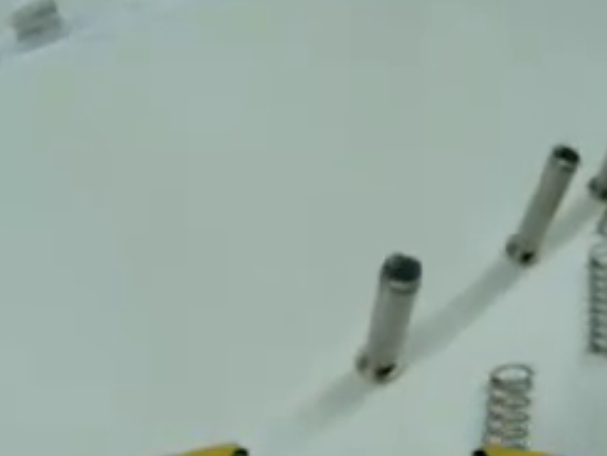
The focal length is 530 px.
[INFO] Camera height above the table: 17 centimeters.
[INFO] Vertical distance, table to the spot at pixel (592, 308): 0 centimeters.
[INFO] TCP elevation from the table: 5 centimeters.
